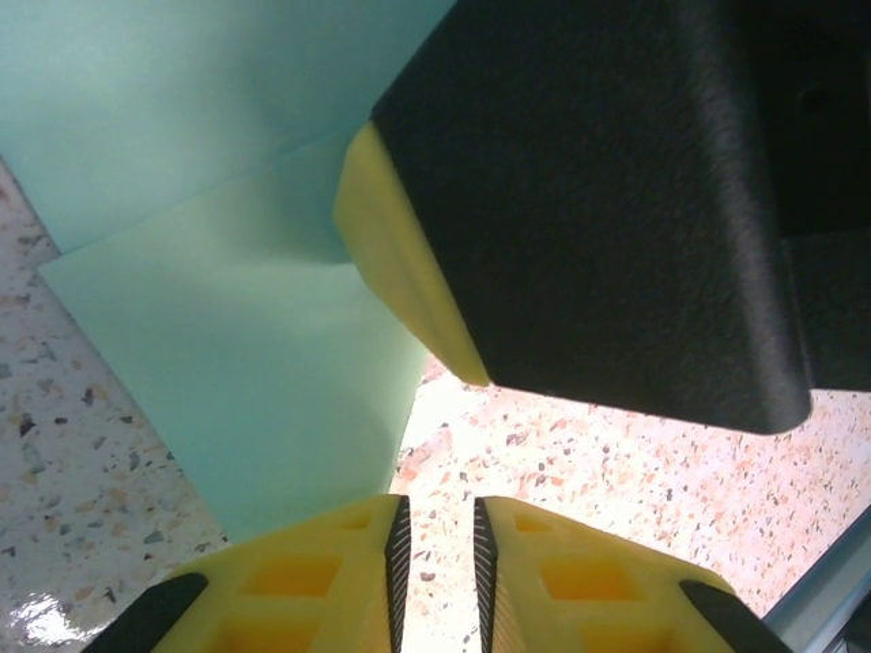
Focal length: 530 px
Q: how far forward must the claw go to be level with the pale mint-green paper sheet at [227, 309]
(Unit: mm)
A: 16 millimeters.
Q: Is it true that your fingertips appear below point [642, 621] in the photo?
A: Nope.
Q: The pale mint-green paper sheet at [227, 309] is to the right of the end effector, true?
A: Nope.
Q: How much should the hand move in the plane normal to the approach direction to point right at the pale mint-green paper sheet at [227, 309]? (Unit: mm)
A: 38 millimeters to the left, 33 millimeters up.
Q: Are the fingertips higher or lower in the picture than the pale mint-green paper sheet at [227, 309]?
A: Lower.
